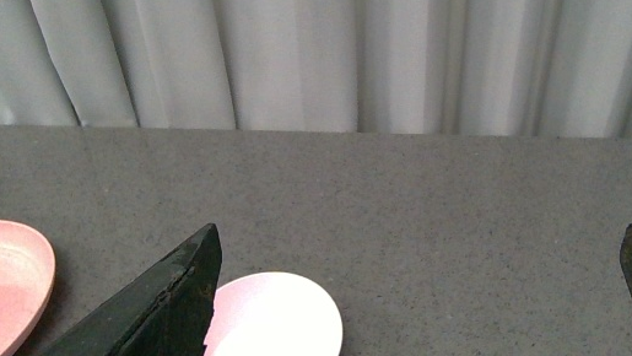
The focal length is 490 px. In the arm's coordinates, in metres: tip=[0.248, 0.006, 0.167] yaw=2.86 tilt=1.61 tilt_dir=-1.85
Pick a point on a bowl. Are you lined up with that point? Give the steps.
Bowl: at (273, 341)
Where the gripper would land, going straight down: below the image
Offset right in the image: about -0.098 m
Offset up in the image: about 0.195 m
Image right, in the arm's axes = (cos(yaw), sin(yaw)) = (cos(2.86), sin(2.86)) = (-0.961, 0.278)
Image up, in the arm's axes = (-sin(yaw), cos(yaw)) = (-0.278, -0.961)
Move = offset right * image right + offset up * image up = -0.098 * (-0.961, 0.278) + 0.195 * (-0.278, -0.961) = (0.040, -0.215) m
Goal = tip + move = (0.248, 0.006) + (0.040, -0.215) = (0.288, -0.209) m
Distance to move = sqrt(0.040^2 + (-0.215)^2) = 0.219 m
Lined up (within 0.02 m)? 0.219 >= 0.02, so no
